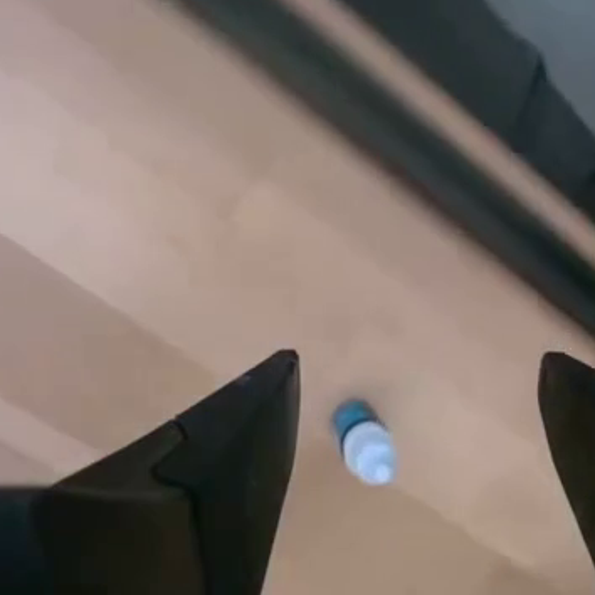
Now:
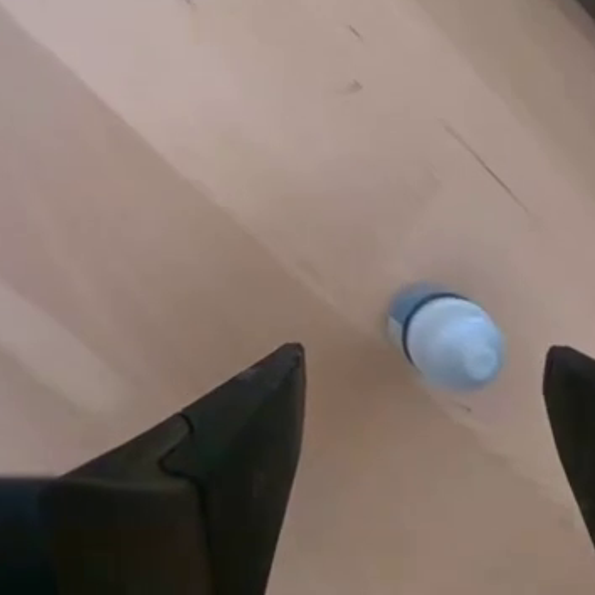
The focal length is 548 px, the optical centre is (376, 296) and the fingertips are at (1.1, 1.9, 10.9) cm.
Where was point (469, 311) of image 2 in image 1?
[381, 438]
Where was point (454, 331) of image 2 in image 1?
[371, 453]
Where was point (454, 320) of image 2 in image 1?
[371, 444]
